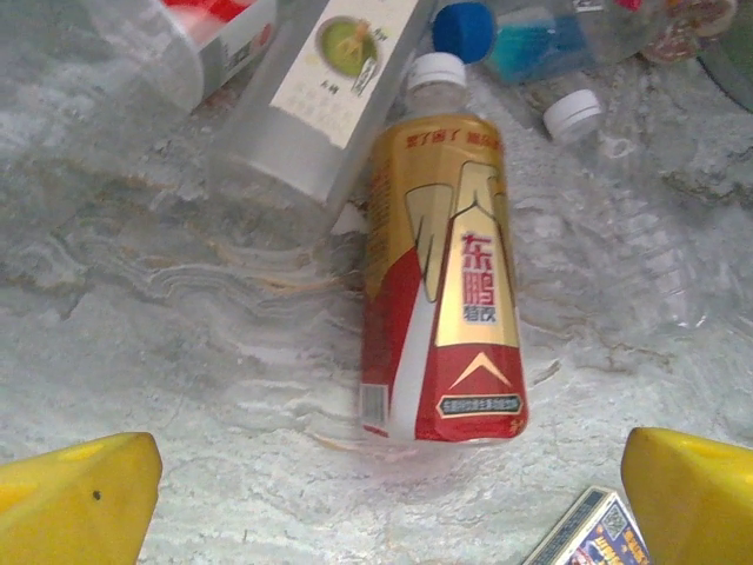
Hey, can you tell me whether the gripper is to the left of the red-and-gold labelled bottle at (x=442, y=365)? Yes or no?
Yes
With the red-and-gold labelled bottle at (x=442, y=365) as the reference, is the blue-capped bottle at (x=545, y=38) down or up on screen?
Up
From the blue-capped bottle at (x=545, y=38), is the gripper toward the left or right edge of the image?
Left
